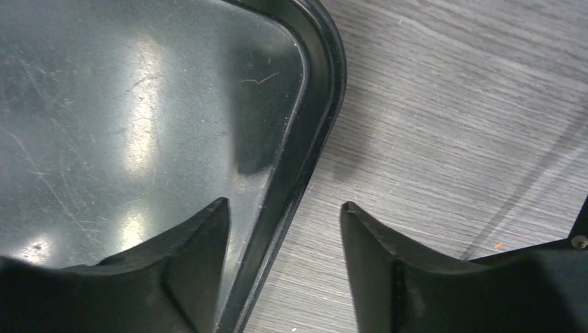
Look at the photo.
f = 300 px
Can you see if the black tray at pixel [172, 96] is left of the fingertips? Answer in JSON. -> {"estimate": true}
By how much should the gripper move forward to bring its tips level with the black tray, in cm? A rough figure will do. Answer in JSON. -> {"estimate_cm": 4}
